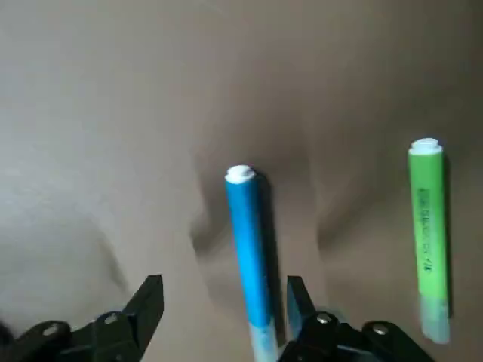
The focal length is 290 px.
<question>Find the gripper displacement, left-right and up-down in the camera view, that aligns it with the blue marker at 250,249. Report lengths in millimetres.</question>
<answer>Just 13 millimeters to the right and 17 millimeters up.</answer>
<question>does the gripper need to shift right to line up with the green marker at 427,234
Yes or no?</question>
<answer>yes</answer>
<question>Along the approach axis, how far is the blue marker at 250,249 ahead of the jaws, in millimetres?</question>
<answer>About 7 millimeters.</answer>
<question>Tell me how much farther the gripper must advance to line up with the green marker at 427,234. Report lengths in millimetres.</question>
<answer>Roughly 11 millimeters.</answer>
